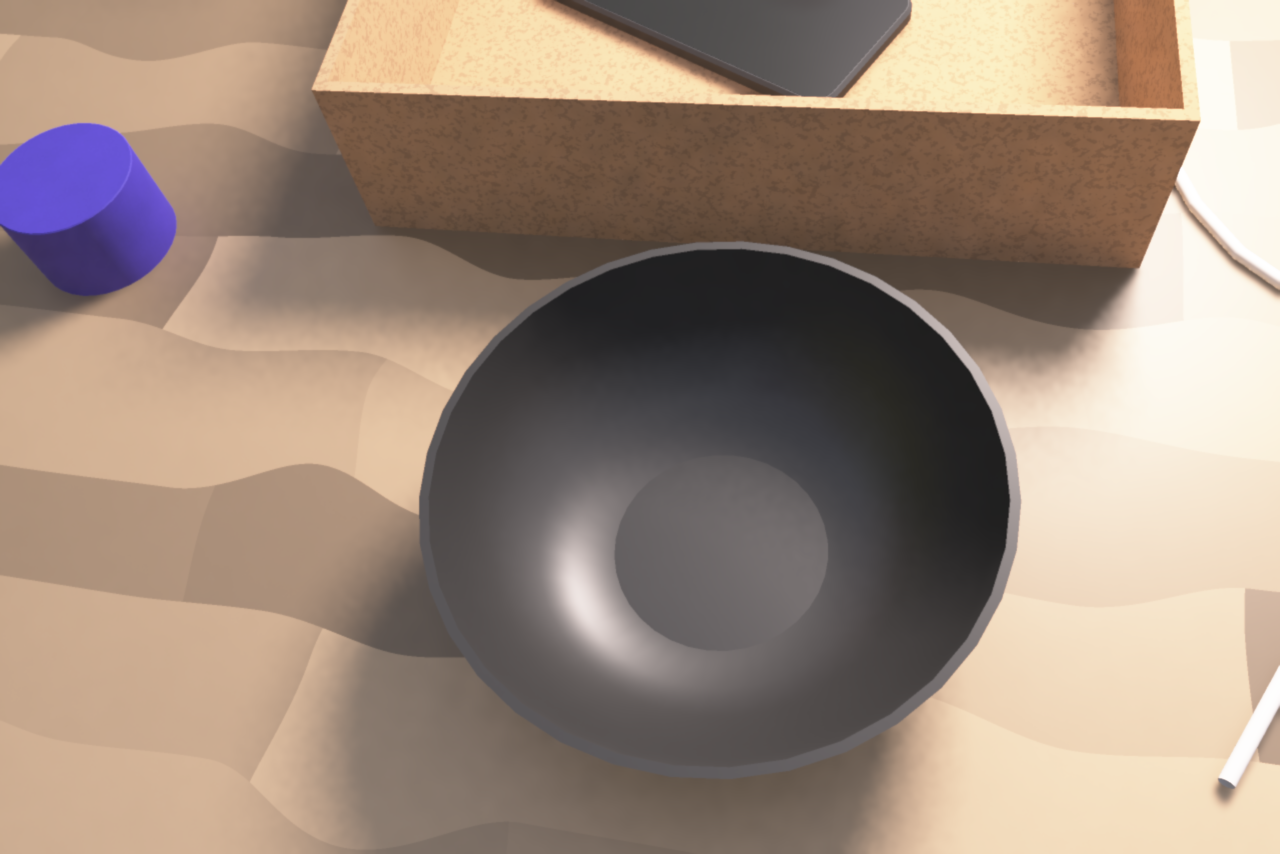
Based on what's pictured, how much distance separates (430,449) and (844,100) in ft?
0.584

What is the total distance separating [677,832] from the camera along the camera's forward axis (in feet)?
1.139

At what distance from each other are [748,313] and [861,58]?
0.500 feet

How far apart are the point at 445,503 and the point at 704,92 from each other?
232 millimetres

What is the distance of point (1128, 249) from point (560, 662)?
0.827 feet

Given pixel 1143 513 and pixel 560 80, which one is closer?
pixel 1143 513

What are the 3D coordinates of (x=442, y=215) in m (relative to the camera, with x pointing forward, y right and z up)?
(0.469, -0.080, 0.085)

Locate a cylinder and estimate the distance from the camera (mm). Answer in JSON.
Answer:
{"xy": [85, 209], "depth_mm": 450}

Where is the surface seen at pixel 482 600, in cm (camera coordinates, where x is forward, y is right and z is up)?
(35.6, -4.8, -5.3)

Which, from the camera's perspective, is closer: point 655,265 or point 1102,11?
point 655,265

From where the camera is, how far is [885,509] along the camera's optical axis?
381mm

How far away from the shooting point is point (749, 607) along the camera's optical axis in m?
0.376

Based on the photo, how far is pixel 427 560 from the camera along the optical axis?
1.113ft

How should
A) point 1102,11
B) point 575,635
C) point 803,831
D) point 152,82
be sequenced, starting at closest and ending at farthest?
point 803,831, point 575,635, point 1102,11, point 152,82

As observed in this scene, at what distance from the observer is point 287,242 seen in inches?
19.02

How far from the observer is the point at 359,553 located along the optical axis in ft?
1.333

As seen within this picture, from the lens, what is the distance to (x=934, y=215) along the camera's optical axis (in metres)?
0.423

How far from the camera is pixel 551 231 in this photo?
1.532 ft
